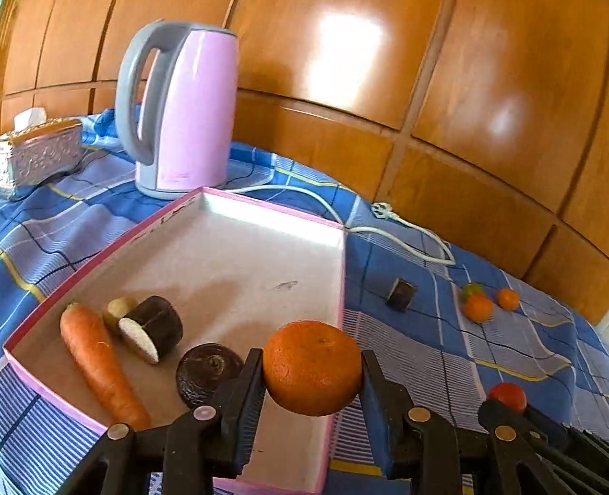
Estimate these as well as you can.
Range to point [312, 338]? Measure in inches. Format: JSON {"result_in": 4.1}
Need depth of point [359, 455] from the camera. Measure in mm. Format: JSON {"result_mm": 138}
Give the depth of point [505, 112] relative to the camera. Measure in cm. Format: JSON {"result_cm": 41.2}
